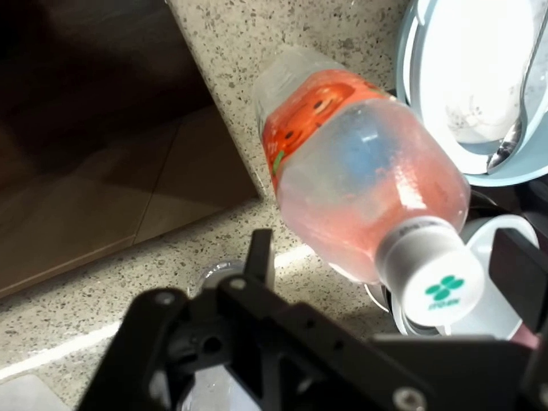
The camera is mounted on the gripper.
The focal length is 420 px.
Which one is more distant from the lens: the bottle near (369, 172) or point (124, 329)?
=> The bottle near (369, 172).
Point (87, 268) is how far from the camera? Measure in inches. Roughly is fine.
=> I'd say 19 inches.
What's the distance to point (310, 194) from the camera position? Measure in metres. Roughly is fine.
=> Its depth is about 0.17 metres.
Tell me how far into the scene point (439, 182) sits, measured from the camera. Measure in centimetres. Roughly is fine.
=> 16 centimetres.
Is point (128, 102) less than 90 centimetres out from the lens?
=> no
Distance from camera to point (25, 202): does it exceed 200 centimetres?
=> no
